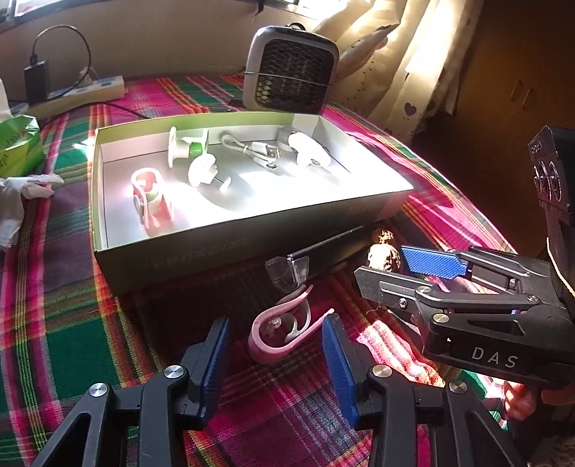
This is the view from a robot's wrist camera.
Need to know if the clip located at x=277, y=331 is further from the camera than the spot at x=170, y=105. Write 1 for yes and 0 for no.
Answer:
0
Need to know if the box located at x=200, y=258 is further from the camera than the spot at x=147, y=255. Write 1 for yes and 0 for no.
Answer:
1
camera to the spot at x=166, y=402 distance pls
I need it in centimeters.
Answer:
~5.6cm
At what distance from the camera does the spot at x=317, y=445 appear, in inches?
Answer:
~3.6in
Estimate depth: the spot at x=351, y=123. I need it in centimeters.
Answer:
~43.4cm
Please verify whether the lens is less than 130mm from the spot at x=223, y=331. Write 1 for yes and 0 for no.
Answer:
1
